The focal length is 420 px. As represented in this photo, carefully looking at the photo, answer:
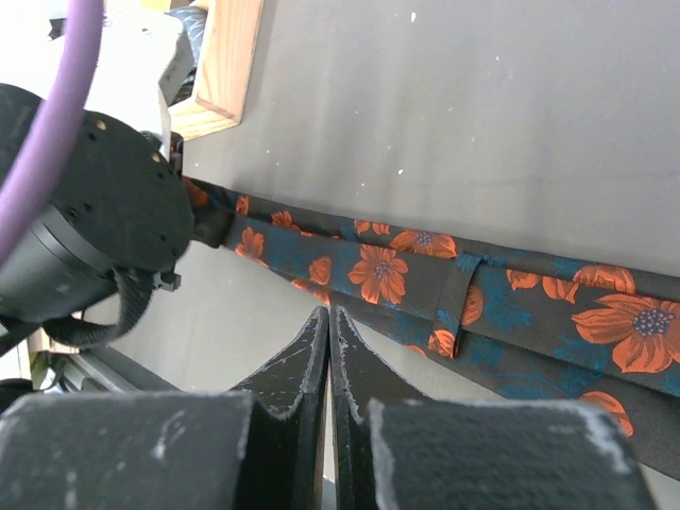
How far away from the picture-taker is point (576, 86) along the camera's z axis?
0.630 feet

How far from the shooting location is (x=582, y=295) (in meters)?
0.162

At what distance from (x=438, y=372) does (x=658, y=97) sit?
15.6 cm

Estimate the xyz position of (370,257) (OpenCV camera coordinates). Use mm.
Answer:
(18, -1, 245)

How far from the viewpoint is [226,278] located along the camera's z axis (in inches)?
14.59

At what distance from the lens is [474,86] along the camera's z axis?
23.0 cm

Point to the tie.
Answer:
(499, 304)

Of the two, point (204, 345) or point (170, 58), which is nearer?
point (170, 58)

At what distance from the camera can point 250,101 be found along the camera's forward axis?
1.299ft

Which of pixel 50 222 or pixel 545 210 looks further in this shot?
pixel 545 210

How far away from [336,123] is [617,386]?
0.236 m

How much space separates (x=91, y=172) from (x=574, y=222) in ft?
0.616

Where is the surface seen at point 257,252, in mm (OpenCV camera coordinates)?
(-63, -5, 322)

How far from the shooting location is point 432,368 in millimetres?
219

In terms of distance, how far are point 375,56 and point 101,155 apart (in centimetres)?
21.8

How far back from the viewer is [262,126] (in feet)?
1.220

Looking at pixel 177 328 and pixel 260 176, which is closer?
pixel 260 176

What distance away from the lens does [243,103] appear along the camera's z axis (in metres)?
0.402
